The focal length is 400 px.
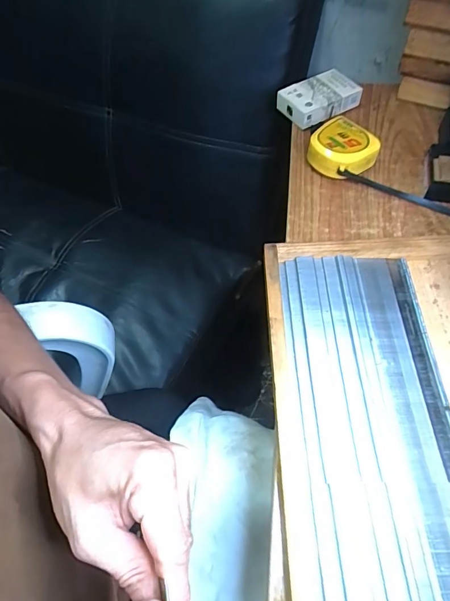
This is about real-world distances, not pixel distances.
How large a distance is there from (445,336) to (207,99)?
1.889 ft

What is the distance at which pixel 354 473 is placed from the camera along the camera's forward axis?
27.5 cm

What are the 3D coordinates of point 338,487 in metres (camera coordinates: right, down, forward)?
(0.078, 0.128, 0.272)

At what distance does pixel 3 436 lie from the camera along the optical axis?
0.885 feet

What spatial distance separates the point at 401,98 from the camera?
0.50 meters

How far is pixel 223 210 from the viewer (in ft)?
2.69

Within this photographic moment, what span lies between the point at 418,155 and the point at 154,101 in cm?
52.8

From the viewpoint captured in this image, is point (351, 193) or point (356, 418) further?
point (351, 193)

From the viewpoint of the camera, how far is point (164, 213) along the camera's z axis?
889mm

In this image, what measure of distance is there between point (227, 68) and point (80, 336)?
49.2cm

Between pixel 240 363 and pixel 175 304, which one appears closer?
pixel 175 304

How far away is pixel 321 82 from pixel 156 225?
497 mm

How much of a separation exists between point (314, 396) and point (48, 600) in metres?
0.23

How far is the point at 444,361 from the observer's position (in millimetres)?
325

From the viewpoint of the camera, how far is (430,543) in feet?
0.84

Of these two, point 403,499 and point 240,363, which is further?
point 240,363

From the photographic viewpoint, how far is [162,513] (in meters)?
0.22

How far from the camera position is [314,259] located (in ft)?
1.21

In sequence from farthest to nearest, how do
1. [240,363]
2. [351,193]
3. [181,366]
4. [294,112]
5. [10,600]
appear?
[240,363], [181,366], [294,112], [351,193], [10,600]

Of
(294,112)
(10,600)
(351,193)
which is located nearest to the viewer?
(10,600)

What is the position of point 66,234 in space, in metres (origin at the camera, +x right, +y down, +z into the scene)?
(-0.355, -0.147, 0.890)

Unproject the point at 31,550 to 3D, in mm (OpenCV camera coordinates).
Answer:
(-129, 167, 266)

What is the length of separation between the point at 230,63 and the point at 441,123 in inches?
13.89
